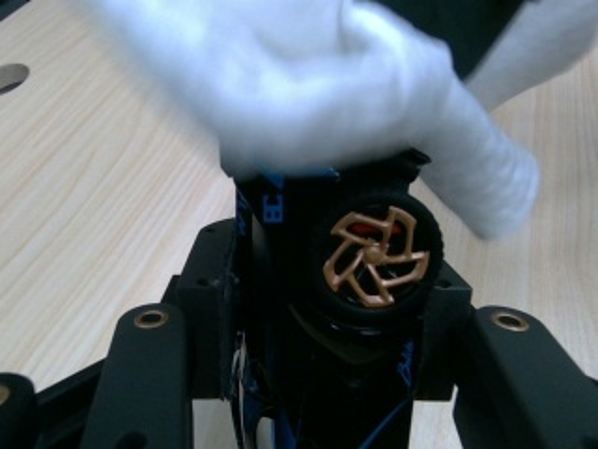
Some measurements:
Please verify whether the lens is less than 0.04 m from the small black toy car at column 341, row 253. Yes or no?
no
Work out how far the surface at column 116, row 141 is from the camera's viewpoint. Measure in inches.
Around 11 in.
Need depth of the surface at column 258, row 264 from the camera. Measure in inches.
I'd say 3 in.
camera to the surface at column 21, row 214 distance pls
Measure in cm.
Somewhere near 24 cm.
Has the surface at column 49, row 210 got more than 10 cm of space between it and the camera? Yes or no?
yes
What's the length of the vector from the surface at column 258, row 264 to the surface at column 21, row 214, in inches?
About 9 in, straight-line.
